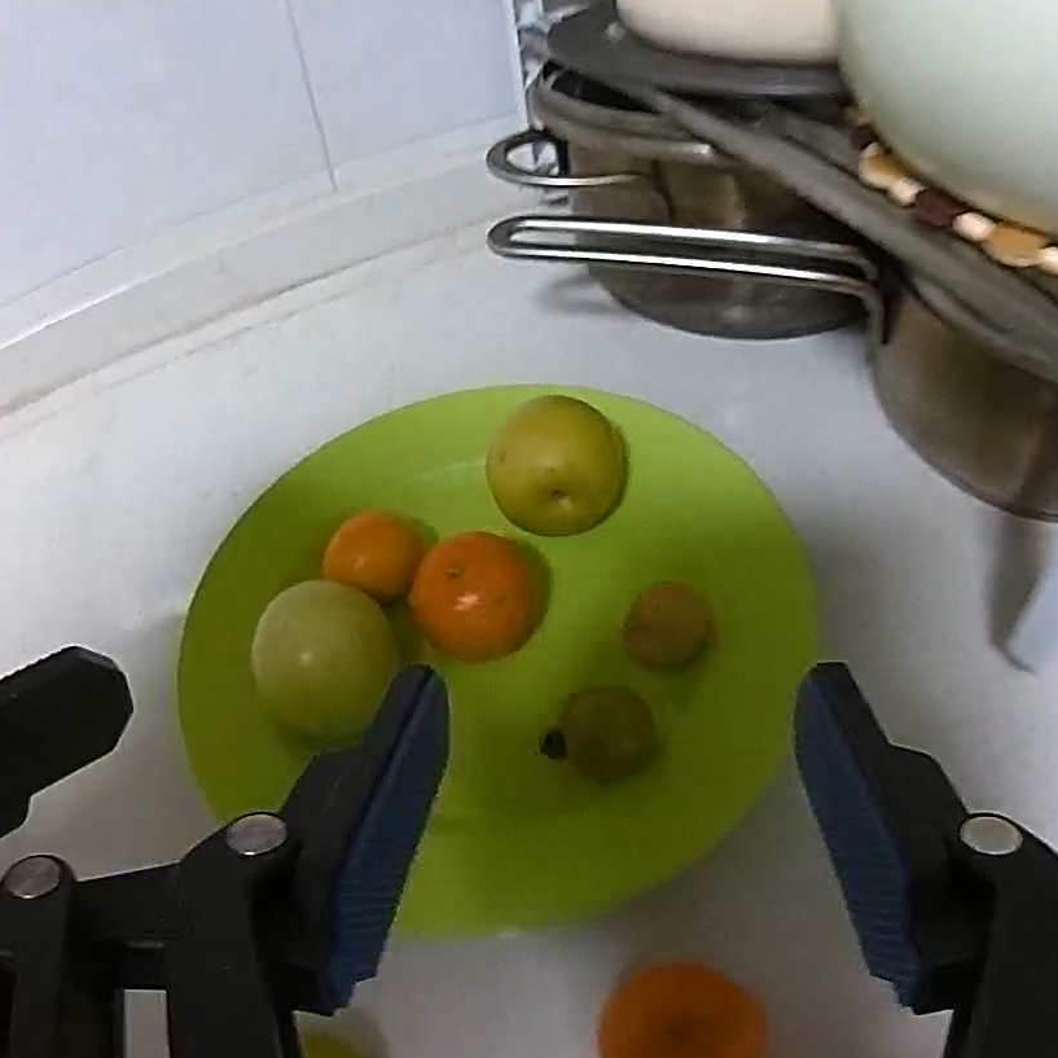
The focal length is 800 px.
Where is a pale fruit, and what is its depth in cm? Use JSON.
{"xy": [556, 459], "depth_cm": 27.2}
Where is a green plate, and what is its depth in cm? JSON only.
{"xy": [527, 844], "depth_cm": 20.9}
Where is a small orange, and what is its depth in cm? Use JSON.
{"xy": [677, 1032], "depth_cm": 14.9}
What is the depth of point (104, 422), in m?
0.384
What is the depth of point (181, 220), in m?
0.414
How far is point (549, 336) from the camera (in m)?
0.402
